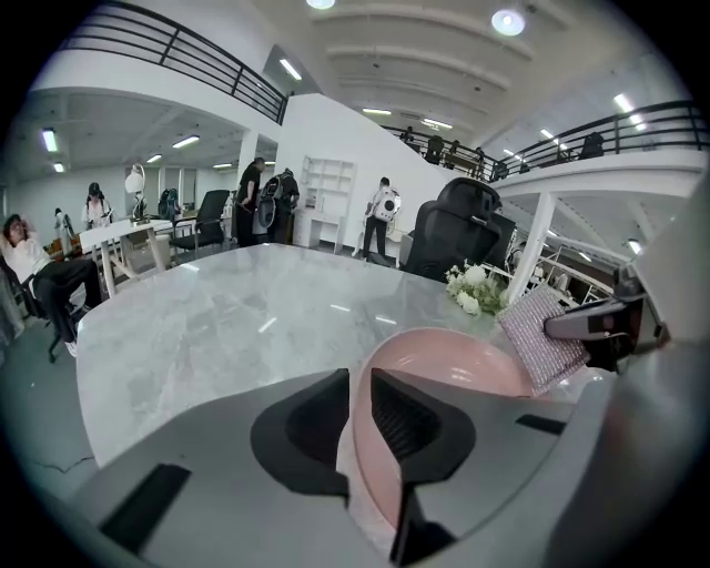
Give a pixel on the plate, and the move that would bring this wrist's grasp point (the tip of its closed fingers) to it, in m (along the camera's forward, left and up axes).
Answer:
[444, 361], offset (0.096, -0.110, -0.049)

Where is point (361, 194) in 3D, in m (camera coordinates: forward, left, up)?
(3.195, -0.050, 1.917)

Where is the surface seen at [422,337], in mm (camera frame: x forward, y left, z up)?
(209, -84, -67)

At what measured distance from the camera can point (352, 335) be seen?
238 mm

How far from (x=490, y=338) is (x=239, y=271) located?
0.577 metres

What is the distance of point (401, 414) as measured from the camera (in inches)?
2.53

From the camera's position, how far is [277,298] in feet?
0.925

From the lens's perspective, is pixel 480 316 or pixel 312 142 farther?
pixel 312 142

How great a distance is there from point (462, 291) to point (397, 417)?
441mm

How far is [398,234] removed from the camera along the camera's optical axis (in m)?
3.345

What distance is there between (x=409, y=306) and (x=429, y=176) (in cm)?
366.6

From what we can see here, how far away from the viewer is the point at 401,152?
9.152 ft

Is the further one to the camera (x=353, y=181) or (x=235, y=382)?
(x=353, y=181)

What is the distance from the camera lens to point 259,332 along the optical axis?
20.2 centimetres

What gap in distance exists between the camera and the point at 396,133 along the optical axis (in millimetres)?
3764

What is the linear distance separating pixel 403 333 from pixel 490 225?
0.808m

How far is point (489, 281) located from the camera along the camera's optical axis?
1.349 feet

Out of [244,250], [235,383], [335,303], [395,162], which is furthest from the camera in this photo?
[395,162]
